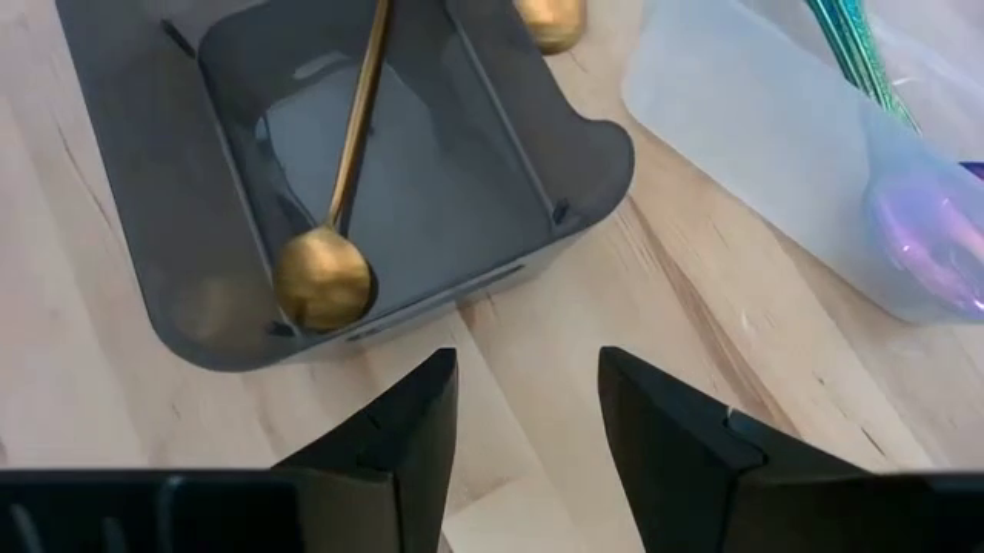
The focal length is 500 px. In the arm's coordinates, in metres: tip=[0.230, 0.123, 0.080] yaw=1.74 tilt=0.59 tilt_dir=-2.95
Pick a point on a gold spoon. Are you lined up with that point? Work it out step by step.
Gold spoon: pixel (323, 275)
Where the gripper would land: (518, 380)
Error right in the picture ≈ -0.076 m
Error up in the picture ≈ 0.038 m
Picture right, in the arm's axes = (cos(yaw), sin(yaw)) = (cos(1.74), sin(1.74)) = (-0.168, 0.986)
Picture up, in the arm's axes = (-sin(yaw), cos(yaw)) = (-0.986, -0.168)
Move = error right * picture right + error up * picture up = -0.076 * (-0.168, 0.986) + 0.038 * (-0.986, -0.168) = (-0.025, -0.081) m
Goal = tip + move = (0.230, 0.123) + (-0.025, -0.081) = (0.205, 0.042) m
Length of the move = sqrt((-0.025)^2 + (-0.081)^2) = 0.085 m
Lined up (within 0.02 m)? 0.085 >= 0.02, so no
